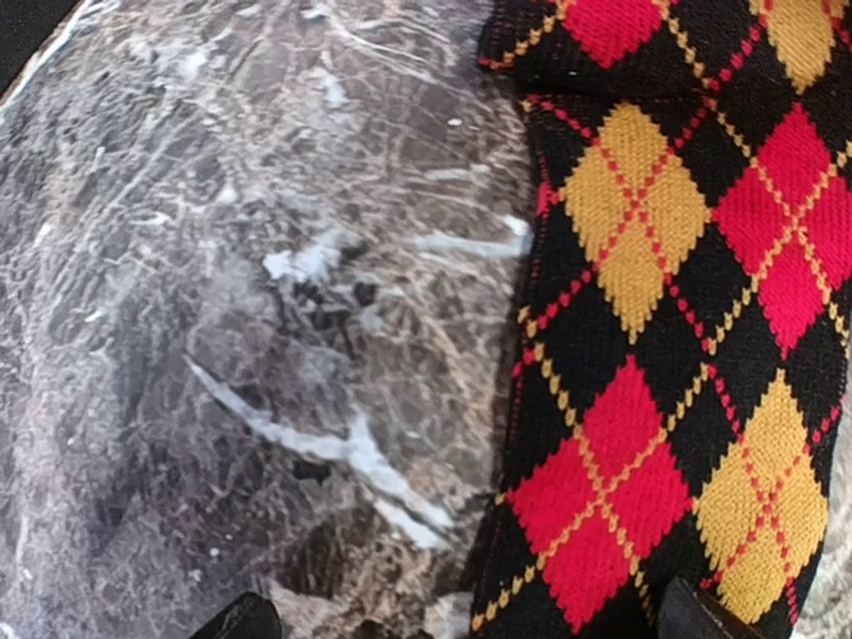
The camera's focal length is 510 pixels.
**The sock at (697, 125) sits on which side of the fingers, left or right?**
right

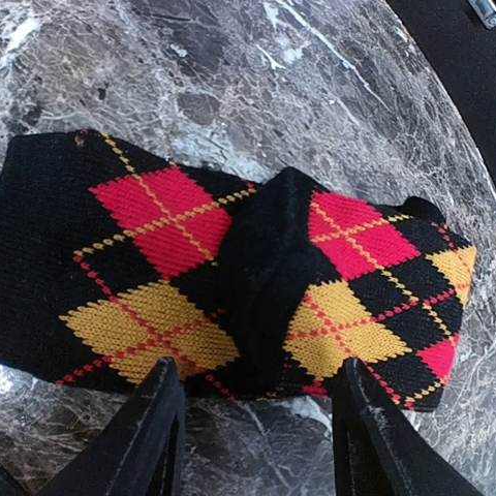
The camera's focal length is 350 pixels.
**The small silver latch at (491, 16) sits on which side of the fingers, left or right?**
right

